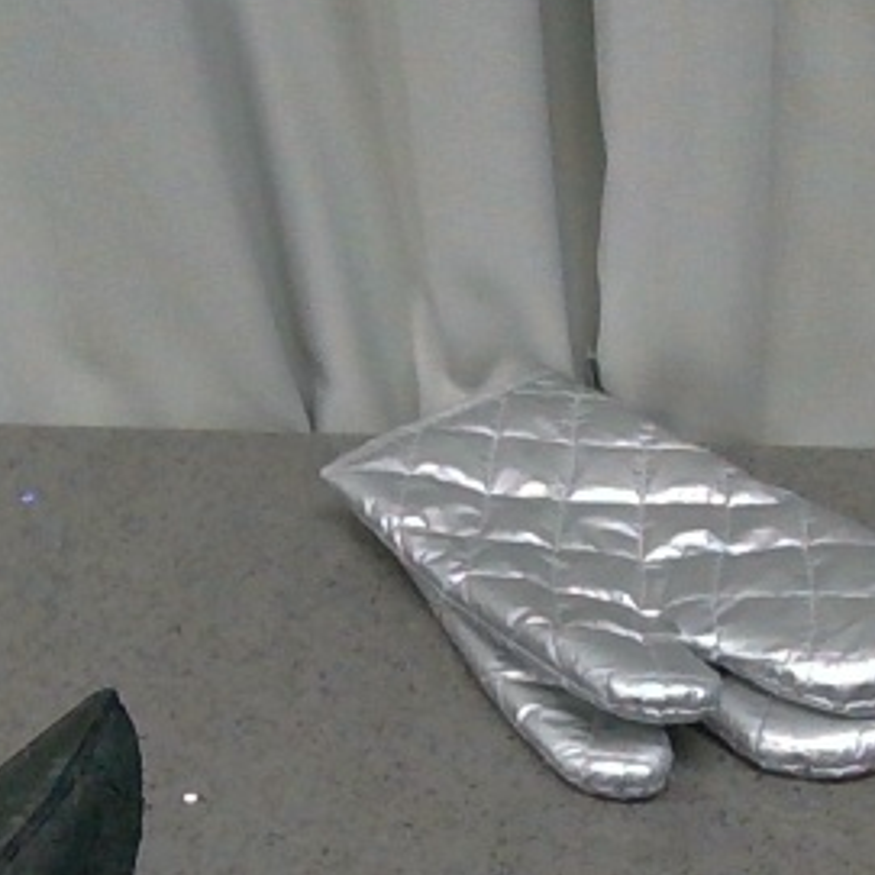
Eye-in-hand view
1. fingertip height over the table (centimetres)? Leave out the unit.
28.0
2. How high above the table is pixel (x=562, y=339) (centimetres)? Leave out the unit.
6.1
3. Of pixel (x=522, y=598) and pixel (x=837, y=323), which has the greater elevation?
pixel (x=837, y=323)
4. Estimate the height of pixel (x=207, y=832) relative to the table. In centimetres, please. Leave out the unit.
0.0
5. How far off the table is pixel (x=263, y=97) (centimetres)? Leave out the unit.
18.0
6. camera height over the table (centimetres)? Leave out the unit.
34.9
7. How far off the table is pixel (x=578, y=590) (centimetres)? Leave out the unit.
3.7
